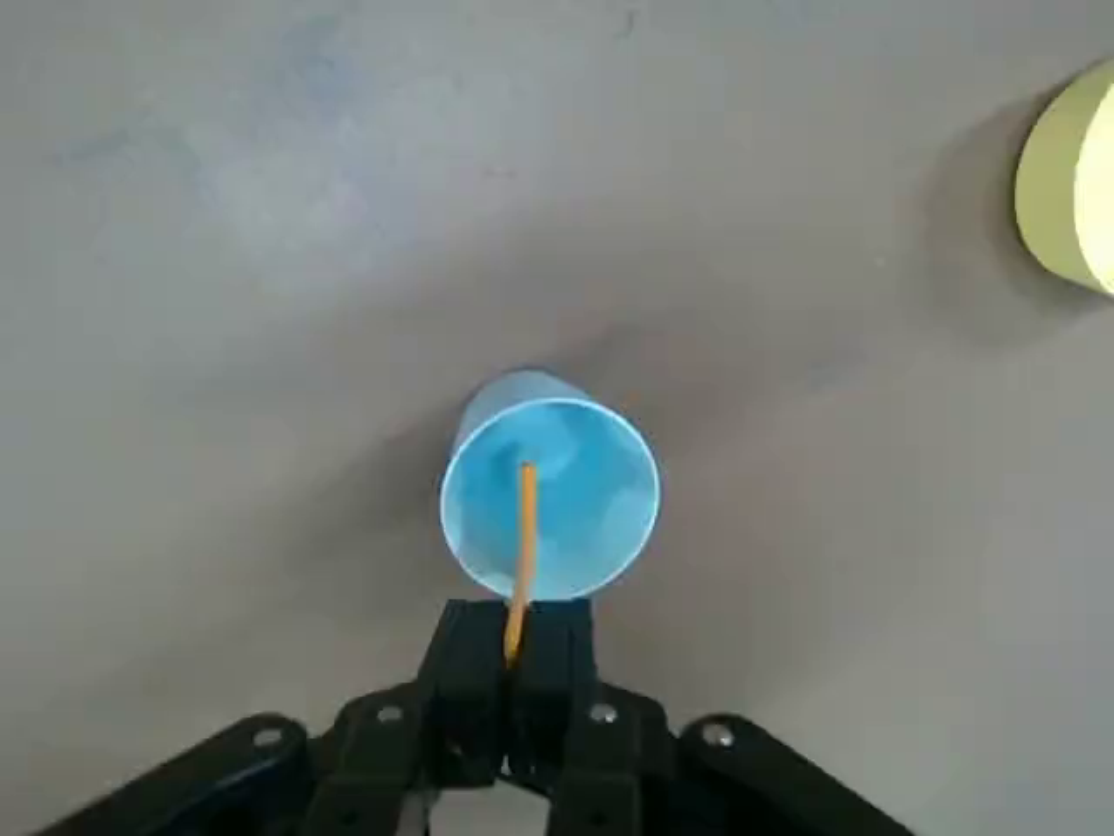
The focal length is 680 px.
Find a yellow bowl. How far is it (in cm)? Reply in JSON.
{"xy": [1066, 173], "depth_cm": 28.0}
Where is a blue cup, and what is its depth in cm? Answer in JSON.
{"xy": [597, 469], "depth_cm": 28.4}
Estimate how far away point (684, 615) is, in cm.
35.0
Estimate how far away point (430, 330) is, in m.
0.29
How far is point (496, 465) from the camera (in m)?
0.30
